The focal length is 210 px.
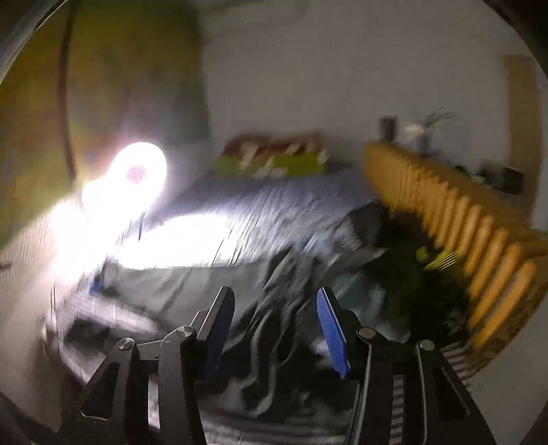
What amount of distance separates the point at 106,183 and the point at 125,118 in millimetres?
417

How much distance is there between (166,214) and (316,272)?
1052mm

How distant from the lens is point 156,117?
41.79 inches

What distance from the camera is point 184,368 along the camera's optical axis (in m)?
0.057

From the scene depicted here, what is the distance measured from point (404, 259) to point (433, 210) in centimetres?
21.4

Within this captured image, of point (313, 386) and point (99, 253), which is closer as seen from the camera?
point (313, 386)

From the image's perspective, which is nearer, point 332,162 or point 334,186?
point 334,186

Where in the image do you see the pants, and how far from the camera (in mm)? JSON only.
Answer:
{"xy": [178, 284], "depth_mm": 621}

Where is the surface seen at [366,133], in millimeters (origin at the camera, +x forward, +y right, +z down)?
(1599, 822, -915)

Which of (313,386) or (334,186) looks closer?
(313,386)

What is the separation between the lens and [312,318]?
37.5 centimetres

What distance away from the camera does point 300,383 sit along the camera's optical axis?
30.8 centimetres

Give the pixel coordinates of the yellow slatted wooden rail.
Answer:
(462, 219)

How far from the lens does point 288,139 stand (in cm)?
158.0

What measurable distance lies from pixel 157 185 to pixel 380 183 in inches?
45.54

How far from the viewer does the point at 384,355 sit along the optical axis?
0.060 meters

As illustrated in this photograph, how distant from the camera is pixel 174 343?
0.067 m

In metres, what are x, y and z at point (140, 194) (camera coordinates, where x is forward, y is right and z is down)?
(0.815, -0.614, -0.189)

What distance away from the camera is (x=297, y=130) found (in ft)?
5.686
